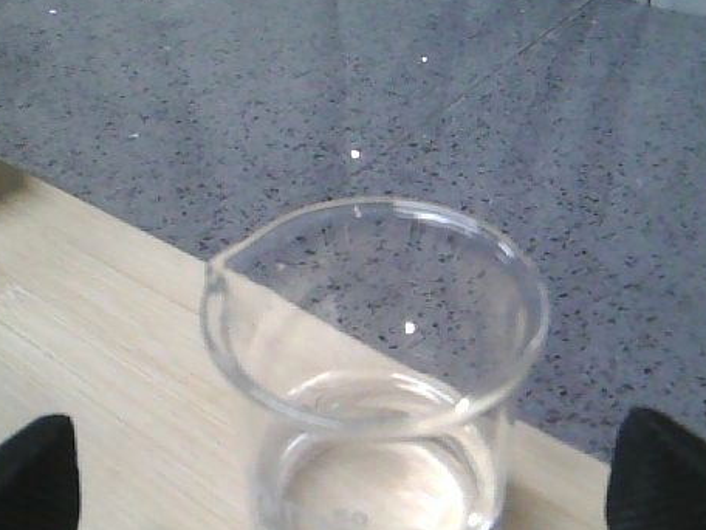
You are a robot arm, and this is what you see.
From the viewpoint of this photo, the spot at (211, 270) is 210 mm away.
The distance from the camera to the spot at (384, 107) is 332 mm.
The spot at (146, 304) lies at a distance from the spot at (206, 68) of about 199 mm.
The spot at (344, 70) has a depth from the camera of 364 mm.
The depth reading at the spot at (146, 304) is 200 mm.
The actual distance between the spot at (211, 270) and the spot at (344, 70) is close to 185 mm.
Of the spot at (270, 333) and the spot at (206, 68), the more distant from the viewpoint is the spot at (206, 68).
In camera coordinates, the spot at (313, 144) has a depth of 306 mm.
